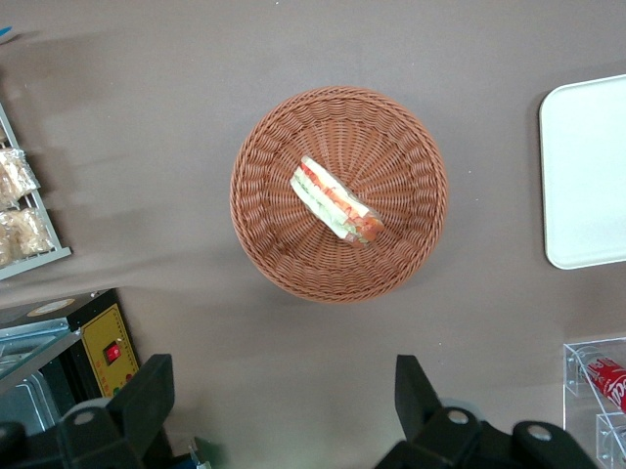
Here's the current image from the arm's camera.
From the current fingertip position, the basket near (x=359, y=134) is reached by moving 7.6cm right, 13.6cm up and 39.5cm forward.
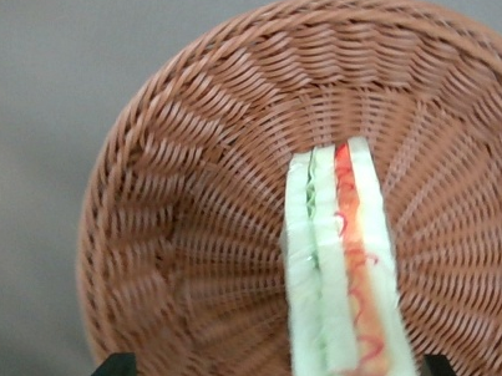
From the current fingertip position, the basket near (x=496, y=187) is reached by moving 12.1cm right, 4.2cm up and 13.7cm forward.
